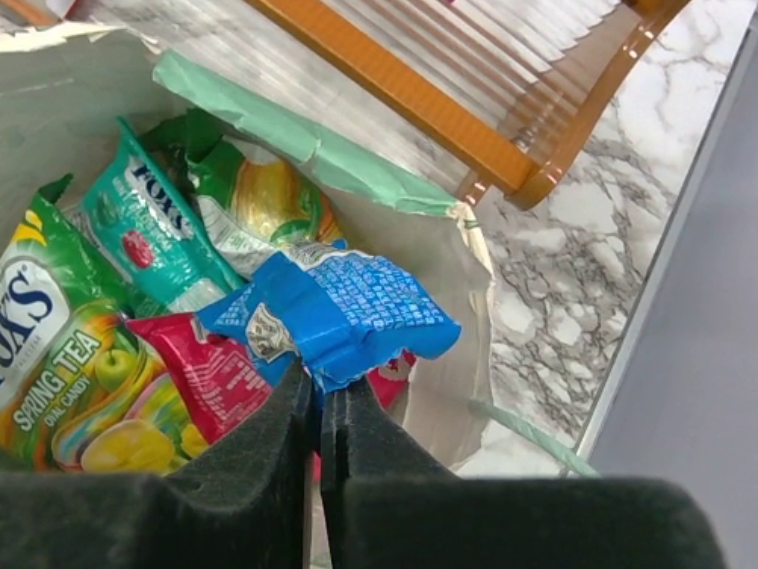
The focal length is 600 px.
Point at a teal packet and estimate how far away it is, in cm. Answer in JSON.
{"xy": [135, 217], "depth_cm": 26.4}
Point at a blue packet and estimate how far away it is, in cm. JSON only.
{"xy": [344, 307], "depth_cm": 13.5}
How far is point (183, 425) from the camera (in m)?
0.25
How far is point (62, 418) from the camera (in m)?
0.26
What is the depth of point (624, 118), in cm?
47.9
